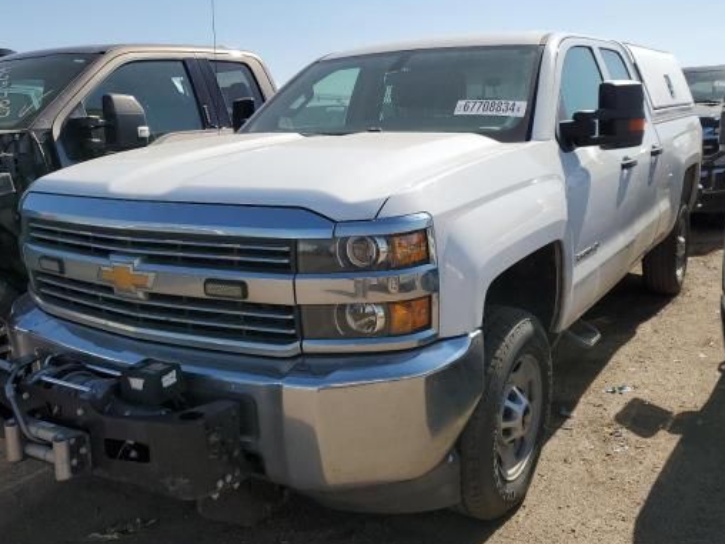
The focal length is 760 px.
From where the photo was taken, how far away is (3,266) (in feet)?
14.5

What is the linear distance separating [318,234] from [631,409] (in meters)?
2.60

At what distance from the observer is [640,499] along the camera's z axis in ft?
10.7

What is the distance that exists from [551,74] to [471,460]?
1926 millimetres

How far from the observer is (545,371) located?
3.28 meters

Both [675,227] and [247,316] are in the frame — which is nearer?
[247,316]

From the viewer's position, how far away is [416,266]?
239cm

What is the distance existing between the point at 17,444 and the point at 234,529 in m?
0.97

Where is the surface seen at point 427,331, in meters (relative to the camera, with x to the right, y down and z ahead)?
(0.21, 0.19, 2.43)

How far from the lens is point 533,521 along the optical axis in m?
3.13

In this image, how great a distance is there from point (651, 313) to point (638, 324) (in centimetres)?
35

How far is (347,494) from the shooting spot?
2.60m

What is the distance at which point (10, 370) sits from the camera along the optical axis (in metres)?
2.80

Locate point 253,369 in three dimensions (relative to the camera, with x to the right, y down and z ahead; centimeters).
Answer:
(-35, 32, 249)

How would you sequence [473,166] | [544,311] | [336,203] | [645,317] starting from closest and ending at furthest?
[336,203] < [473,166] < [544,311] < [645,317]

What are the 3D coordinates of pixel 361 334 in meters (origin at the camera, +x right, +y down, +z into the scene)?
(0.00, 0.20, 2.41)

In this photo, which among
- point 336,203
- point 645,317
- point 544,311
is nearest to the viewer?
point 336,203

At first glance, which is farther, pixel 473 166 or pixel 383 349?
pixel 473 166

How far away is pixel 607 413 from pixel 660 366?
2.93 ft

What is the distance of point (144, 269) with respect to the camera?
2630 millimetres

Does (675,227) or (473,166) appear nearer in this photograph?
(473,166)

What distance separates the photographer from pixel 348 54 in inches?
177

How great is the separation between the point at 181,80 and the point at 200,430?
12.3ft
